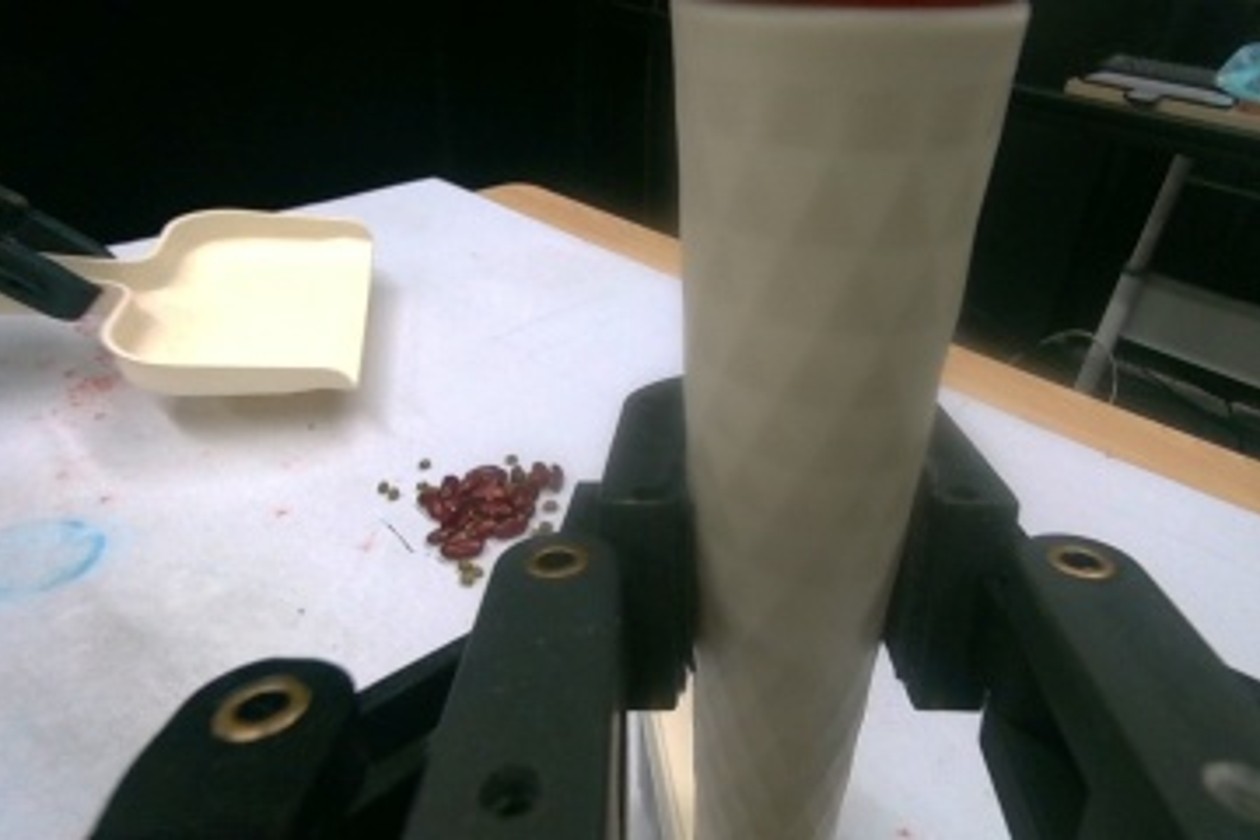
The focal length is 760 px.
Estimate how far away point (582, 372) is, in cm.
43.2
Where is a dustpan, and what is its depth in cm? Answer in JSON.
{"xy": [243, 299], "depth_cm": 42.5}
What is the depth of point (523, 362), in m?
0.43
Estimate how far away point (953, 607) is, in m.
0.08
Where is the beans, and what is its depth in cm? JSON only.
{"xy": [484, 495], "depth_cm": 33.6}
